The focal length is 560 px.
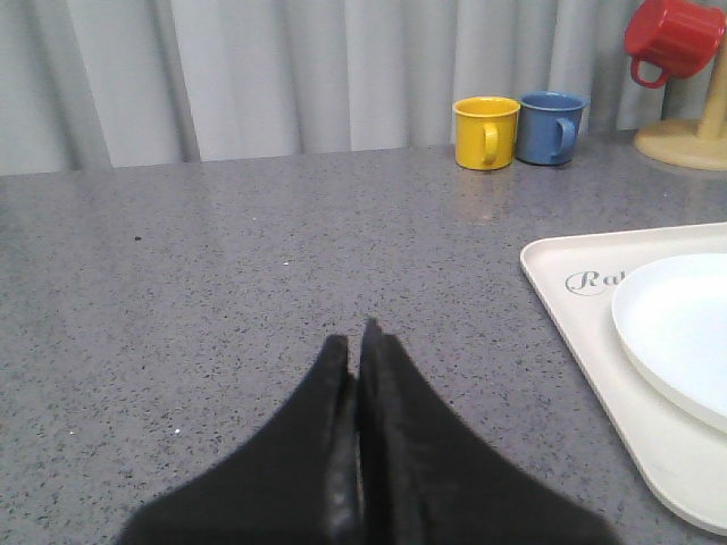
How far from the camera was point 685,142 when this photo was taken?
0.656 m

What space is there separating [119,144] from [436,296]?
494 mm

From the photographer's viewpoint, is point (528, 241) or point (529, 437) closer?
point (529, 437)

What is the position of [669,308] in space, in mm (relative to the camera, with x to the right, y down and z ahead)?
(215, 43, 396)

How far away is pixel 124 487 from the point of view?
0.298 metres

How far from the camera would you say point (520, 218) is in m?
0.541

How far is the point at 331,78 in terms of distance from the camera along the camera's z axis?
0.699 metres

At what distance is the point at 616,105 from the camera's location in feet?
2.438

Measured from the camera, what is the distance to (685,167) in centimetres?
62.3

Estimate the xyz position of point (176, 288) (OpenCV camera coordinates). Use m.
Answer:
(-0.156, 0.035, 0.466)

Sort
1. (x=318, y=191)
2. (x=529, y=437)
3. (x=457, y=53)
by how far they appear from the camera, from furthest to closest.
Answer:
(x=457, y=53) → (x=318, y=191) → (x=529, y=437)

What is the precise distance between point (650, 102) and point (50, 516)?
757mm

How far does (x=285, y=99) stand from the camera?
2.293ft

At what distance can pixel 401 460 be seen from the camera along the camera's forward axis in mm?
73

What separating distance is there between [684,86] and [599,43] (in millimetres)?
134

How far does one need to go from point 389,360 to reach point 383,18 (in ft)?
2.057

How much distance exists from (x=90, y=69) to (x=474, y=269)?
0.519m

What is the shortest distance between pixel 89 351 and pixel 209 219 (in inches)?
8.25

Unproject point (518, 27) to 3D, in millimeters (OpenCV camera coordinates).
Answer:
(188, -269, 686)

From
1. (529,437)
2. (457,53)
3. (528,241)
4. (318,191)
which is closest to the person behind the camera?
(529,437)

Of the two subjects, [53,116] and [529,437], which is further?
[53,116]

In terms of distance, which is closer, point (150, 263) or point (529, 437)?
point (529, 437)

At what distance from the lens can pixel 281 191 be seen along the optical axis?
24.96 inches
